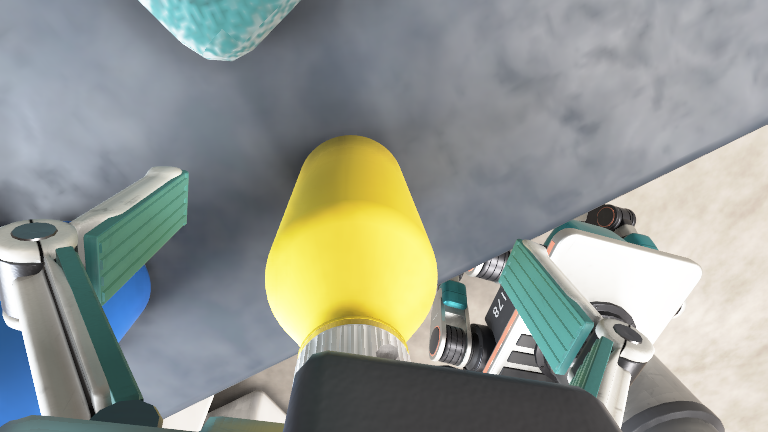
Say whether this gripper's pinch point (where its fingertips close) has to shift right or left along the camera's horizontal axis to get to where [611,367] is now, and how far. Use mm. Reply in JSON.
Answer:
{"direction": "right", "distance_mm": 76}

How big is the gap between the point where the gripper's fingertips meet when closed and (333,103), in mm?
105

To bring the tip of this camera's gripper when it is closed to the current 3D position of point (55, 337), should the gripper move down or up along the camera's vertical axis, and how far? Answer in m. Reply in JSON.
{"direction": "down", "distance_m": 0.019}

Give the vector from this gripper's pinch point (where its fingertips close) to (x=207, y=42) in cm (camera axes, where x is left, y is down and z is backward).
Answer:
(7.2, -8.9, -1.0)

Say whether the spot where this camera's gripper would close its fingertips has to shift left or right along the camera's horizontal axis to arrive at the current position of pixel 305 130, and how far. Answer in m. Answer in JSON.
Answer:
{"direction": "left", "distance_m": 0.039}

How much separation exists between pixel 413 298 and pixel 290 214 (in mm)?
61

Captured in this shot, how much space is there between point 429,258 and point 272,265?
0.192 ft

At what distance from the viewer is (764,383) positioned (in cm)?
169.7

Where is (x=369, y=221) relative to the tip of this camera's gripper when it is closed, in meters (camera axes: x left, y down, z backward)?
(-0.007, -0.004, 0.036)

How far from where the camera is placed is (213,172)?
0.253 m

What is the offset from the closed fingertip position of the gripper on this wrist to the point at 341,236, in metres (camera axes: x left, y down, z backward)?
(0.003, 0.001, 0.040)

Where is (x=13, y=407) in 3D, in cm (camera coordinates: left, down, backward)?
(15.9, 8.2, -16.5)

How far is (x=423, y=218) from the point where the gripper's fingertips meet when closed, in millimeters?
114

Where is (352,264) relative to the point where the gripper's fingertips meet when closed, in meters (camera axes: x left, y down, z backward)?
(-0.001, 0.010, 0.046)

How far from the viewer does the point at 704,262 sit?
139.2cm

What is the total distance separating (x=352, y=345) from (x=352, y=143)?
14.7 cm

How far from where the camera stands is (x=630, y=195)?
49.35 inches

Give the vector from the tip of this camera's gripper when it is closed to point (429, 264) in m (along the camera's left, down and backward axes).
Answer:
(-0.029, 0.012, 0.027)

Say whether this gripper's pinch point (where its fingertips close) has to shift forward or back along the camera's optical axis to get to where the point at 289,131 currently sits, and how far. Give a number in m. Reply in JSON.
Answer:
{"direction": "forward", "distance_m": 0.074}

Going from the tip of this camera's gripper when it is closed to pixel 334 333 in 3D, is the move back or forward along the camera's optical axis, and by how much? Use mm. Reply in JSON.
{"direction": "back", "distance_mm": 67}
